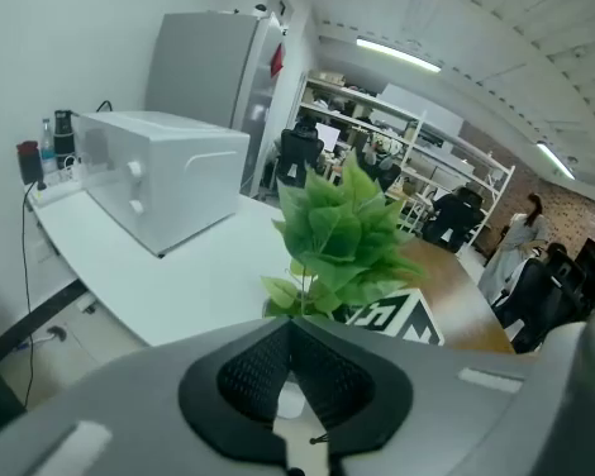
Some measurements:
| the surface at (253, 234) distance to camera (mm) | 542 |
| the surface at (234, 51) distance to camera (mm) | 531 |
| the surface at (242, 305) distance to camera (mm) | 349 |
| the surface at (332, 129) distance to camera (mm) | 2511 |
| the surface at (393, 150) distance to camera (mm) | 1536 |
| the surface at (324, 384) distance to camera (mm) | 81 |
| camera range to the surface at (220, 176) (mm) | 433 |
